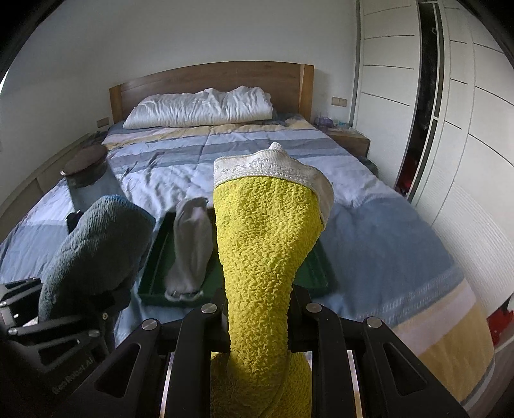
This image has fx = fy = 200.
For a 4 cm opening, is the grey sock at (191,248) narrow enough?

No.

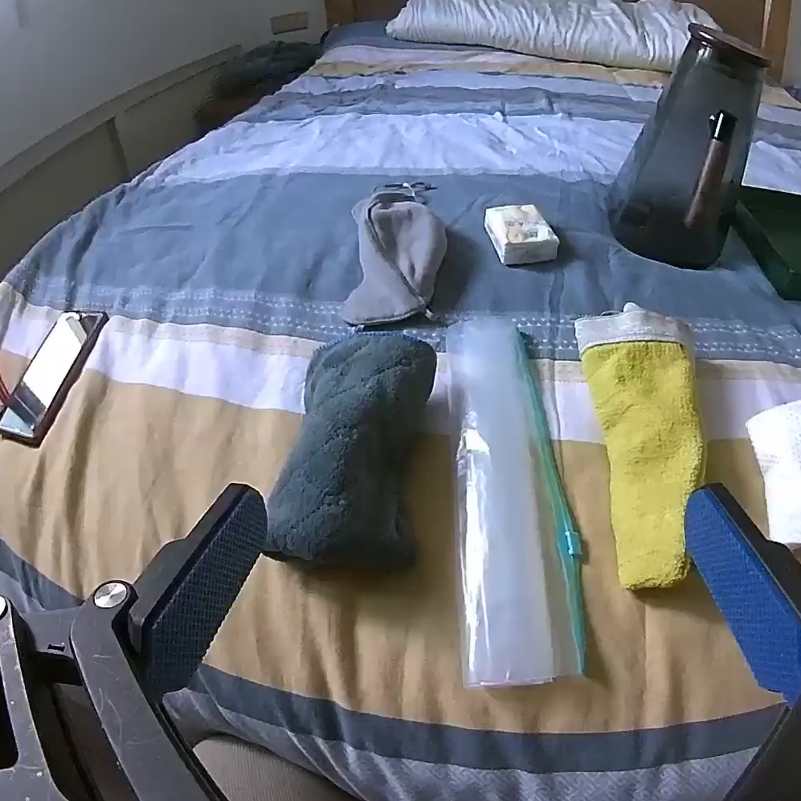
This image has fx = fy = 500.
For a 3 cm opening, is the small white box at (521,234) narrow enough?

No.

